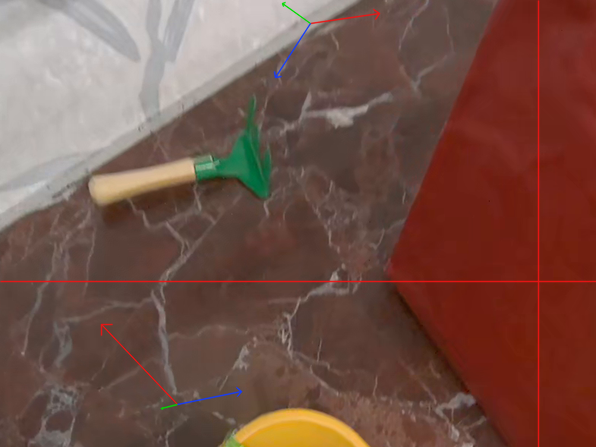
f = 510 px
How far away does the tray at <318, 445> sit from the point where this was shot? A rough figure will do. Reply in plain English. The tray at <318, 445> sits about 294 mm away.
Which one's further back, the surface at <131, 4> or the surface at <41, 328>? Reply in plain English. The surface at <131, 4> is more distant.
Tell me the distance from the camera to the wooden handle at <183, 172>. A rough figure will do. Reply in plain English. 434 mm, roughly.
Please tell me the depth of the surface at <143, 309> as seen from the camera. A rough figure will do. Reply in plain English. Looks like 384 mm.
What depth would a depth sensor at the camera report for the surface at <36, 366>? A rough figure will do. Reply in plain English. 357 mm from the camera.
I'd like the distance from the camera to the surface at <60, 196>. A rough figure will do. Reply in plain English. 442 mm.
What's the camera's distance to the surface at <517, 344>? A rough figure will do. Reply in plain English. 272 mm or so.
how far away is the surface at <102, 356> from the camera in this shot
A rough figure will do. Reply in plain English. I'd say 362 mm.
